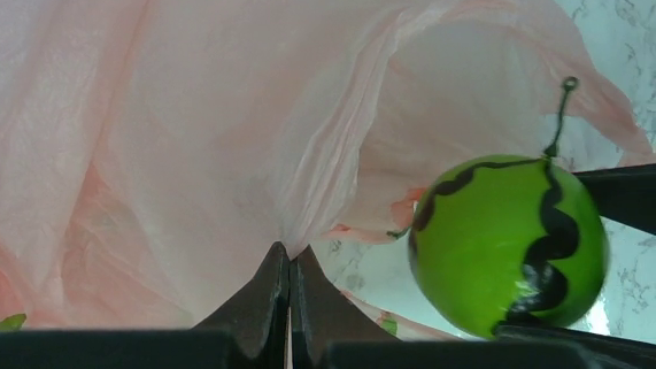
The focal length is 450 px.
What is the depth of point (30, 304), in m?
0.270
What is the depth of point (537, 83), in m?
0.294
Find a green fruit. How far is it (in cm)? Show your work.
Location: (509, 247)
Edge pixels: (411, 231), (591, 198)
Size in pixels = √((591 - 411)² + (231 - 198)²) = 183 px
True size ≈ 7.3 cm
Distance from the camera = focal length × true size / size in pixels = 450 × 7.3 / 183 = 18.0 cm
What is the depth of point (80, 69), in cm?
25.7
